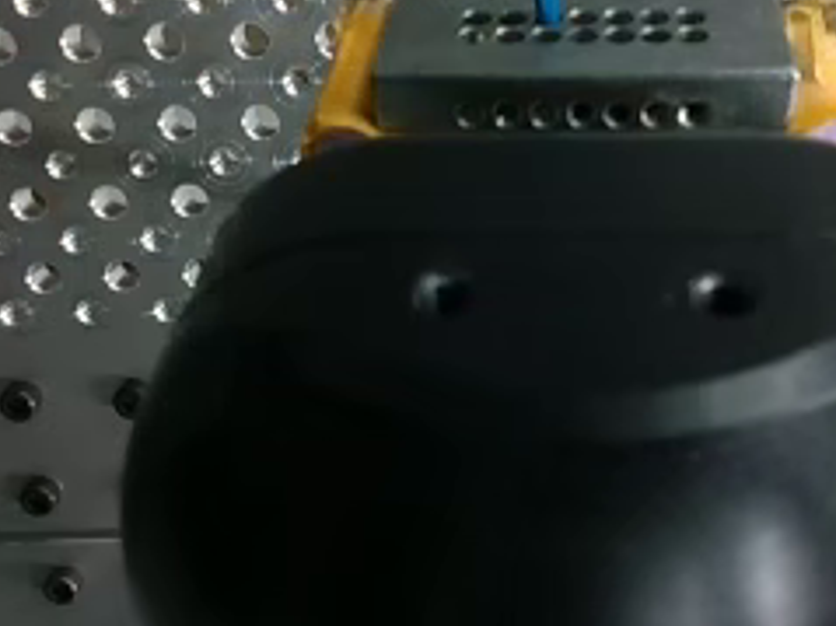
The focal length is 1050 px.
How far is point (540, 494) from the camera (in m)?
0.07
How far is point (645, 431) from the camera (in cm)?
6.8
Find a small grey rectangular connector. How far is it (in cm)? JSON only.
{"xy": [662, 61], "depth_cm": 11.9}
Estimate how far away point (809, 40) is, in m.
0.13
